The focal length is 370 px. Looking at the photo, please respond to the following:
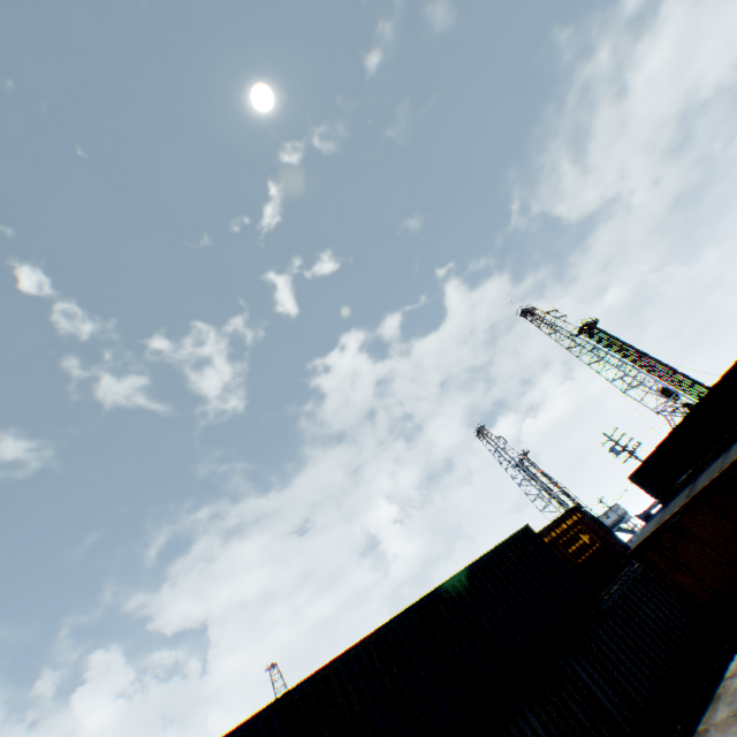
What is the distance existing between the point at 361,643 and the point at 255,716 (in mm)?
2849

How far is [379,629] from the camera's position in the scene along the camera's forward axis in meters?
10.2

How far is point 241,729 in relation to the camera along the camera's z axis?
26.7ft

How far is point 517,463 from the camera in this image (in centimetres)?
7588

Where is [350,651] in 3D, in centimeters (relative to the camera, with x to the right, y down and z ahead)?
(-47, 740, 964)

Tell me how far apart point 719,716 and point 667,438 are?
17.1 meters

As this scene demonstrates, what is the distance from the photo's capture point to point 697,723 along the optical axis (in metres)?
9.67

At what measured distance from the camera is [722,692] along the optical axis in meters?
9.98

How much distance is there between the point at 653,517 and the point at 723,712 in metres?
4.62

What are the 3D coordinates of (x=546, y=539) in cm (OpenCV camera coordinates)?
(790, 759, 1636)

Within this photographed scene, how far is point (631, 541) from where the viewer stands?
4766 cm

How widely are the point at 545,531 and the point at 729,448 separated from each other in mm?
9654

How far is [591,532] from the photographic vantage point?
1703 cm

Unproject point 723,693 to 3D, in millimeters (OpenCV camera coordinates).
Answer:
(9535, 8732, 9891)

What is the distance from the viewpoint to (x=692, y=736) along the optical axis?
9375 mm

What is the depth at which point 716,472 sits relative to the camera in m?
8.20
